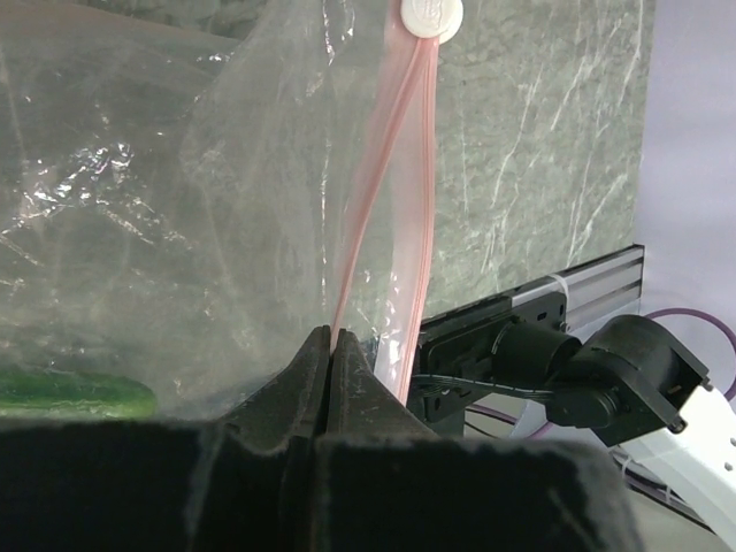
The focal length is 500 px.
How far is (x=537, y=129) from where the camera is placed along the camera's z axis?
0.441m

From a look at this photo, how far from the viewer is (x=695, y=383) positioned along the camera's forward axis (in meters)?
0.346

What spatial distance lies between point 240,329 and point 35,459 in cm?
26.6

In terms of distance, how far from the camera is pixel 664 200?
1.925 feet

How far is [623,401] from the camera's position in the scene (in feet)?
1.107

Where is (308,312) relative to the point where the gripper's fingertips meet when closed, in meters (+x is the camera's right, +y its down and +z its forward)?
(-0.029, 0.005, 0.170)

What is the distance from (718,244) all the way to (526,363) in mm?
322

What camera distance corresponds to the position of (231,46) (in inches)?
10.15

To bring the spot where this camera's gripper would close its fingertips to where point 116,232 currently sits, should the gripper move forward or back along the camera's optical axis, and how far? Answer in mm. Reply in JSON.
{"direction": "forward", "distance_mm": 90}

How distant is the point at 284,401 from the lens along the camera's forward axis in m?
0.087

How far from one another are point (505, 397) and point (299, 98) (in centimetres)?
35.5

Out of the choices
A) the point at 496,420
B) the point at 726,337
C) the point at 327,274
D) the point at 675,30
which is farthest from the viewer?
the point at 726,337

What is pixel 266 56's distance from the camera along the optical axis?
10.66 inches

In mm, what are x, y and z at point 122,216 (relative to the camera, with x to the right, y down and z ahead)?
(-120, -29, 239)

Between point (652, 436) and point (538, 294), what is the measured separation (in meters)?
0.178

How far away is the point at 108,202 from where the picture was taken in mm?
234

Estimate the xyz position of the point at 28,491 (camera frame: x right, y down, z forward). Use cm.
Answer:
(-2.1, 1.4, 3.0)

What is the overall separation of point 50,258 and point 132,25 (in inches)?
4.49

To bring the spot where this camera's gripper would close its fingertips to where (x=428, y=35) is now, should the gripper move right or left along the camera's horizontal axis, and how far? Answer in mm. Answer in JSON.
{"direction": "right", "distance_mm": 25}

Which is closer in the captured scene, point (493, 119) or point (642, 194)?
point (493, 119)

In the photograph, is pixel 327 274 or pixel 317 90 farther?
pixel 327 274

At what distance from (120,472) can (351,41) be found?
31.3 cm

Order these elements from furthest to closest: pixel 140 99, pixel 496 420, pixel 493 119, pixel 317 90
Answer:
pixel 496 420 > pixel 493 119 > pixel 317 90 > pixel 140 99

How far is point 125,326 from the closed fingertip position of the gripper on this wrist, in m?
0.152

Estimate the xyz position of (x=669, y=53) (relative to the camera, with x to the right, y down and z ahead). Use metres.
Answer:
(0.330, -0.243, 0.545)

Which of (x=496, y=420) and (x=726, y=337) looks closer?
(x=496, y=420)

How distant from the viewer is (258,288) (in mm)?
294
